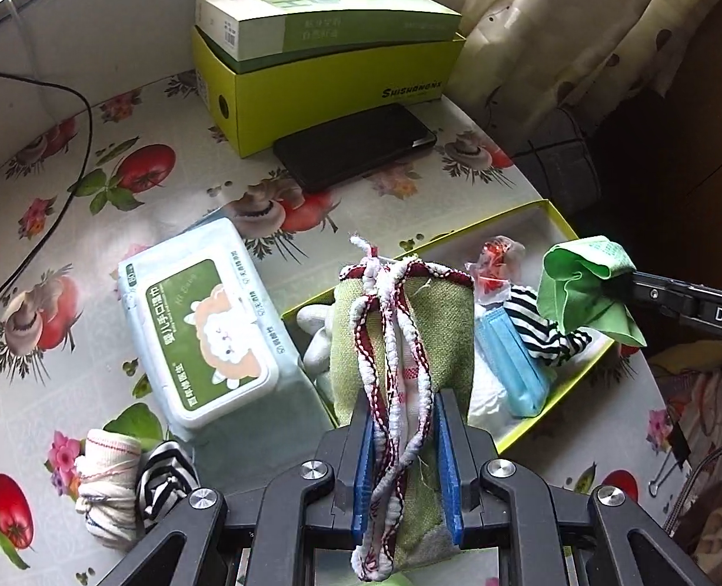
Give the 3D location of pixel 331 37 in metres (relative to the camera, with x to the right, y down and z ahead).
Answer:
(-0.032, -0.220, 0.255)

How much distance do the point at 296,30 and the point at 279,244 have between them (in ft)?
0.59

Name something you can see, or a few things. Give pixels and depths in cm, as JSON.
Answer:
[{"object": "bench", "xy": [110, 196], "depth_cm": 28.7}]

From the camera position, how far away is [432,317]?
12.1 centimetres

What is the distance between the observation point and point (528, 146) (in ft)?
2.02

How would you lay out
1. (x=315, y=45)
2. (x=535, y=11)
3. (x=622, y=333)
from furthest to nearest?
1. (x=535, y=11)
2. (x=315, y=45)
3. (x=622, y=333)

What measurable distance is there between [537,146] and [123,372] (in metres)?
0.75

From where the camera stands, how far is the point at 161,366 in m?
0.17

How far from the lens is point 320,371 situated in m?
0.21

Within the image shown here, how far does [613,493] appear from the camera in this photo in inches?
2.23

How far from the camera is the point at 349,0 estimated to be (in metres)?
0.25

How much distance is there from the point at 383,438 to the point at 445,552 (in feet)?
0.17

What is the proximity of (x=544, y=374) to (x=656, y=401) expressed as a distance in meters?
0.20

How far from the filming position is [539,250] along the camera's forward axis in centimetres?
33.2

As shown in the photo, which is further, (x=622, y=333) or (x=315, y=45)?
(x=315, y=45)

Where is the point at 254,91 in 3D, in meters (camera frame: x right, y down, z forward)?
(-0.095, -0.171, 0.265)

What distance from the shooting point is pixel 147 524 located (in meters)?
0.17
